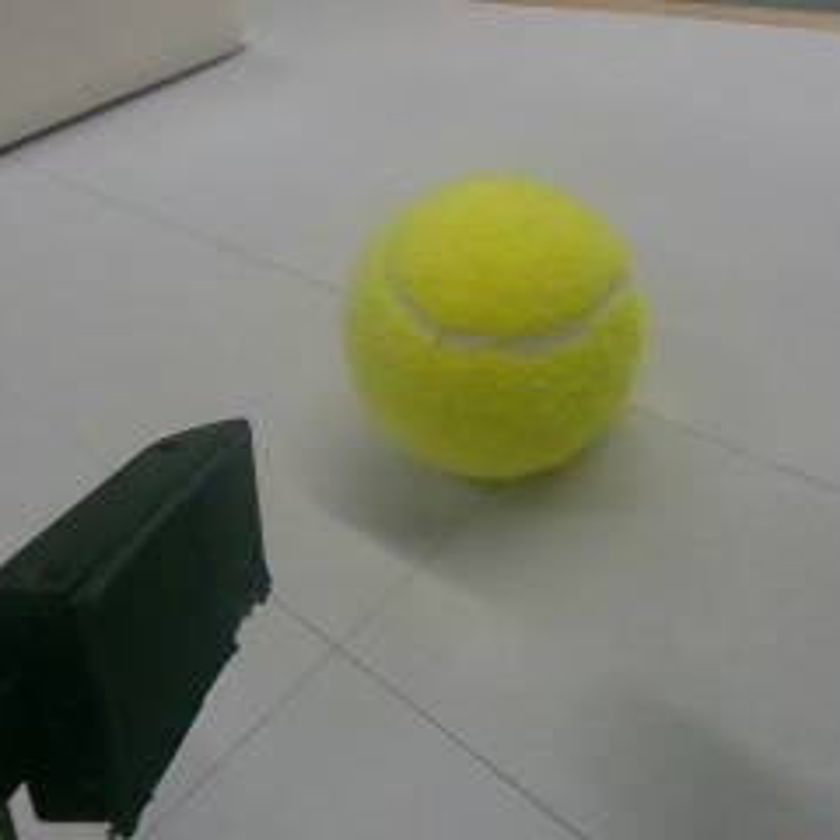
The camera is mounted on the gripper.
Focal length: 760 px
the yellow tennis ball seen at 491,302 width, estimated ... 6.0 cm.
